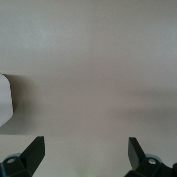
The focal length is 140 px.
How much distance separates the camera from pixel column 170, row 52, in m? Round it.
=> 0.50m
Pixel column 150, row 73 is how far from the camera, in m? Round it.
=> 0.52m
What is the true 3D distance from pixel column 150, row 73 to pixel column 137, row 18, in m? Round it.
=> 0.20m
